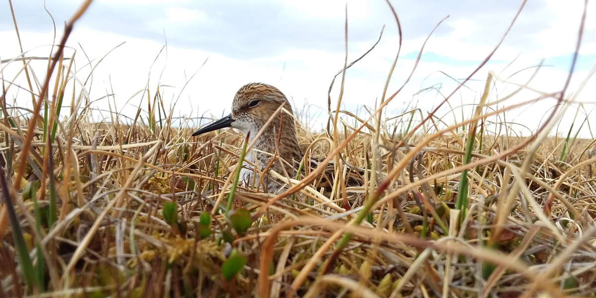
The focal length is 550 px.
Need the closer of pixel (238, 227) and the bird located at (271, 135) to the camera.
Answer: Looks like pixel (238, 227).
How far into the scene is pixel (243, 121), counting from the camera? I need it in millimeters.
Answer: Close to 255 mm.
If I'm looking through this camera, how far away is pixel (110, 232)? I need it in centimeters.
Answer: It's about 13.5 cm away.
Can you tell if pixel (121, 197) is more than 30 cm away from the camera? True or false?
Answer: false
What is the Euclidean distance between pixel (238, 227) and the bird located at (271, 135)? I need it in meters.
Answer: Somewhere around 0.111 m.
